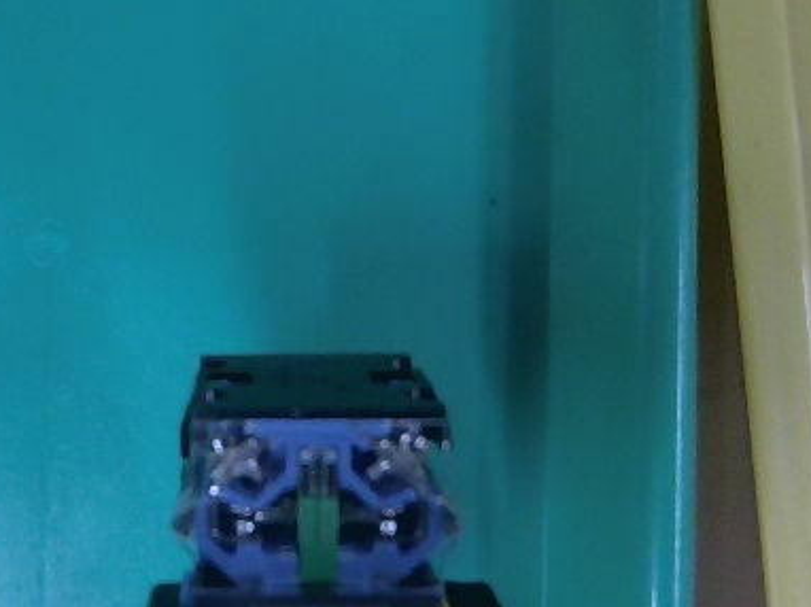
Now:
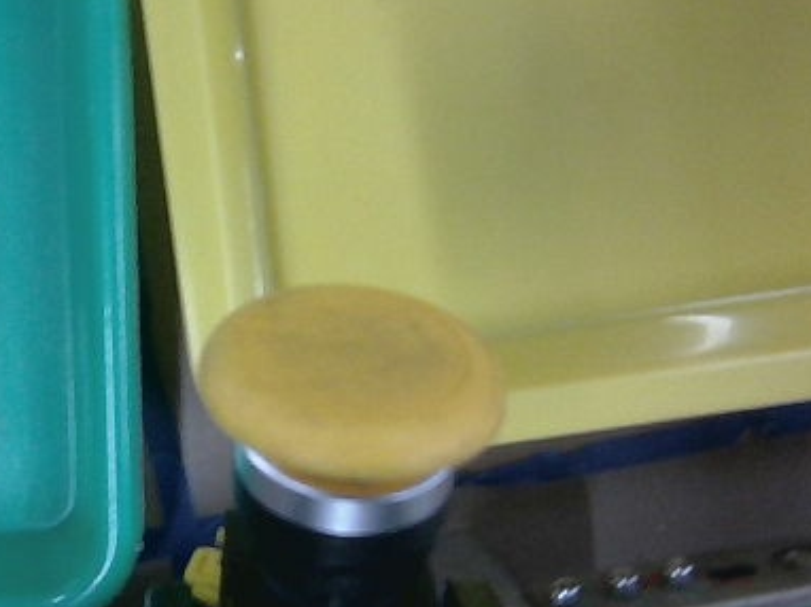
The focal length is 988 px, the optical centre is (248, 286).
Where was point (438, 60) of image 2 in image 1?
out of view
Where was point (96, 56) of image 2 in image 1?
[657, 317]
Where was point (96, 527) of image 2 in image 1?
out of view
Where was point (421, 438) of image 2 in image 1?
out of view
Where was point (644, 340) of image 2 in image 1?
out of view
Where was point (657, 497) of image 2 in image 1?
out of view
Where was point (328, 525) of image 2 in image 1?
out of view
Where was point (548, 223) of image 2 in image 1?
out of view
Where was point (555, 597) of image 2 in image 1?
out of view
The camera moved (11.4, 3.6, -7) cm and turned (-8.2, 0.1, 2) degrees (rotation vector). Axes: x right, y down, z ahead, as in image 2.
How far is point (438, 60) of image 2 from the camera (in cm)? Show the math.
Match in image 1: out of view, so can't triangulate
Depth by eye ≈ 28.1 cm
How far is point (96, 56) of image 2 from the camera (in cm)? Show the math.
Match in image 1: (657, 317)
Lens distortion: small
Without the rotation = (657, 317) rotated by (8.2, -0.1, -2) degrees = (656, 161)
Disparity in x = 656 − 96 = 560 px
Pixels from centre = 656 − 248 = 408 px
Depth = (focal length × move right − pixels from centre × move ahead) / disparity = (988 × 11.4 − 408 × (-7)) / 560 = (11263.2 − (-2856)) / 560 = 14119.2 / 560 = 25.2 cm
